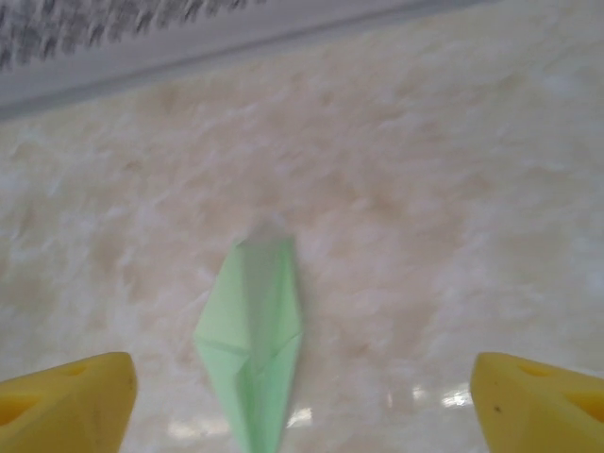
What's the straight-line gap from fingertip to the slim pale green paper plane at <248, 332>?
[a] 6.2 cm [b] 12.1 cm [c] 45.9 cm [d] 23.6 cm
d
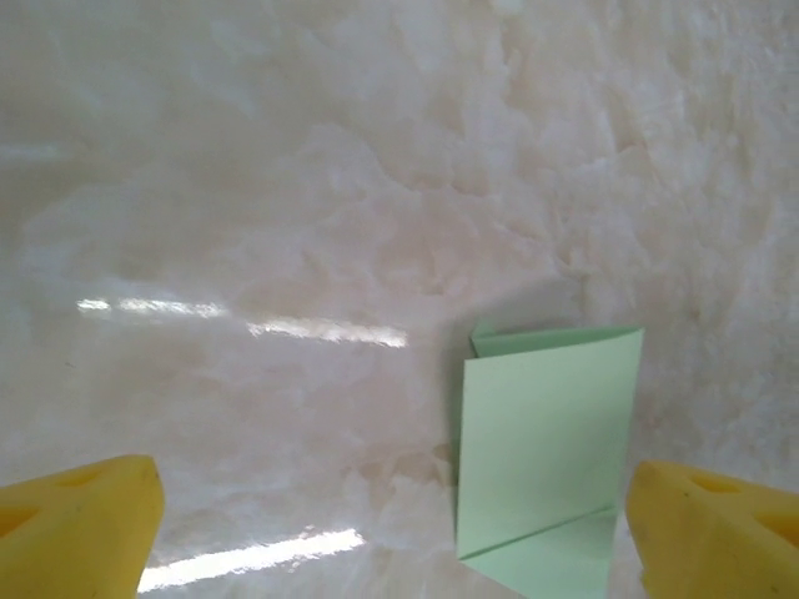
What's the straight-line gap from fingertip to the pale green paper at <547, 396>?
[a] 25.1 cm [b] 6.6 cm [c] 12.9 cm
c
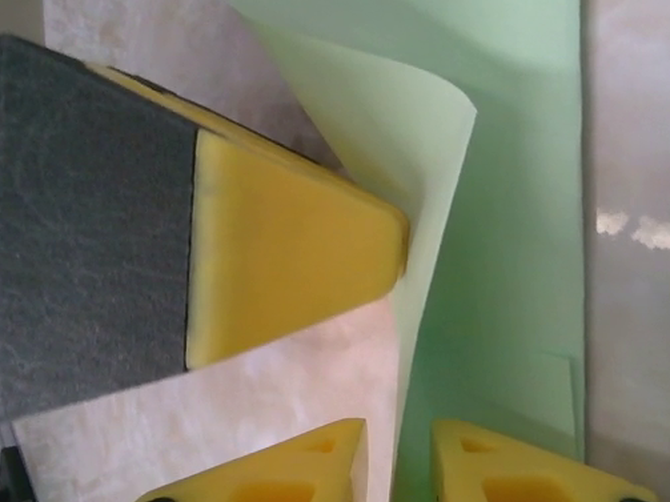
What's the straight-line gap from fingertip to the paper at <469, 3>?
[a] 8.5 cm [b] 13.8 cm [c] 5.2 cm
a
